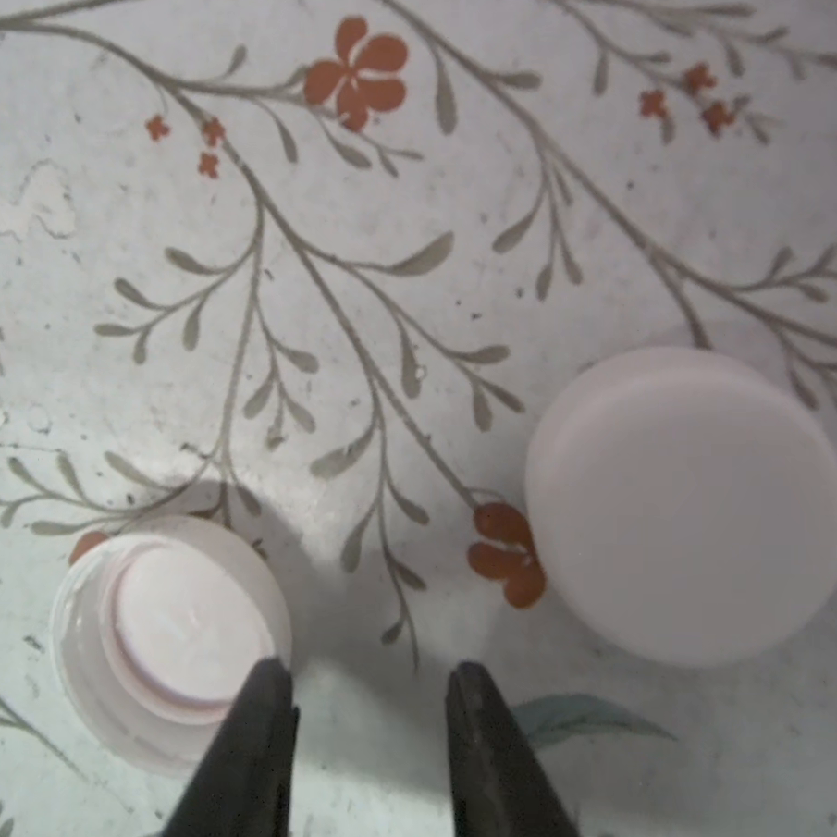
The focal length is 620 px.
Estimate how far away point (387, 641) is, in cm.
10.5
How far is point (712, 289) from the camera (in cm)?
8.8
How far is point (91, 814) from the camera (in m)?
0.12
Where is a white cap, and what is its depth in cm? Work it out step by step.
Pixel: (687, 500)
Edge pixels: (597, 631), (771, 385)
Span in the image = sqrt((771 - 597)^2 + (631 - 385)^2) = 301 px
Physical span: about 3.8 cm
Depth = focal length * physical span / span in the image = 620 * 3.8 / 301 = 7.8 cm
